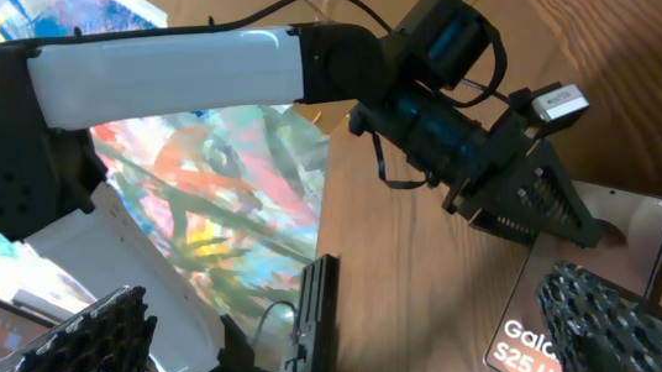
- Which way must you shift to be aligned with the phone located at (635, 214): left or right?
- right
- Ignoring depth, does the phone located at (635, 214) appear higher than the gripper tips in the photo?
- yes
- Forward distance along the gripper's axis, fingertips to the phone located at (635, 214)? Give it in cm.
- 17.4 centimeters
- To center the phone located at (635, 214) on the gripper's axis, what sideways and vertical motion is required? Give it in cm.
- 22.0 centimeters to the right, 8.2 centimeters down
